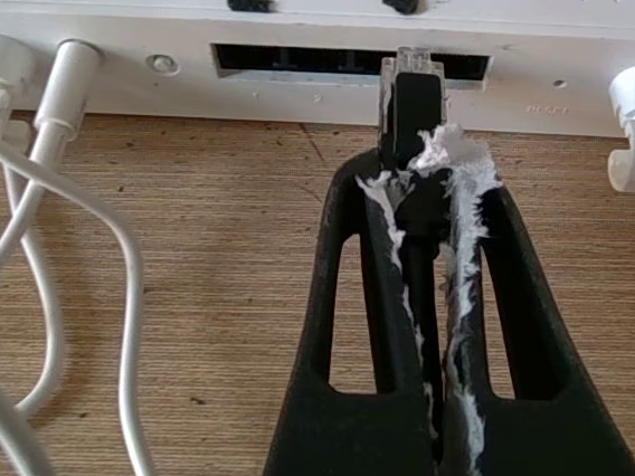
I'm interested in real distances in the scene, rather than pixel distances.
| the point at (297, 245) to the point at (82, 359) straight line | 5 centimeters |
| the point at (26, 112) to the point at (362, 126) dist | 7 centimeters |
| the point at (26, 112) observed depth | 16 centimeters |
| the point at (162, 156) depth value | 16 centimeters |
